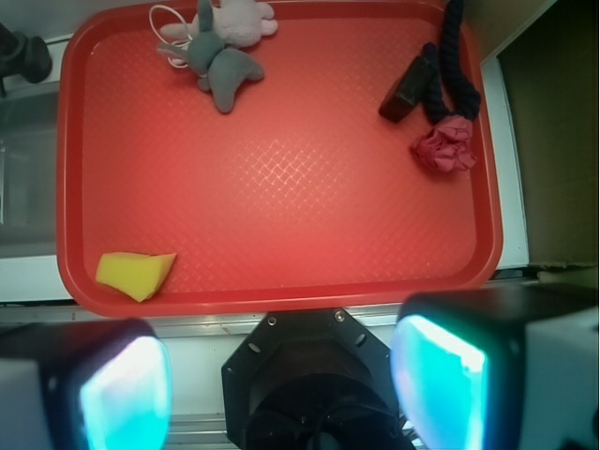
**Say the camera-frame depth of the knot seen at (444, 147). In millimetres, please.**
around 270 millimetres

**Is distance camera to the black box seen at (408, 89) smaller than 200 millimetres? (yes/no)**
no

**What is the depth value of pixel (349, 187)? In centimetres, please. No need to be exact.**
around 30 centimetres

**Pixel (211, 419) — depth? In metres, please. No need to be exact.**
around 0.29 metres

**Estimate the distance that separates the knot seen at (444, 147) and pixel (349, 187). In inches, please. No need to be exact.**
around 4 inches

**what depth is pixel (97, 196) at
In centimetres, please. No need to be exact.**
around 30 centimetres

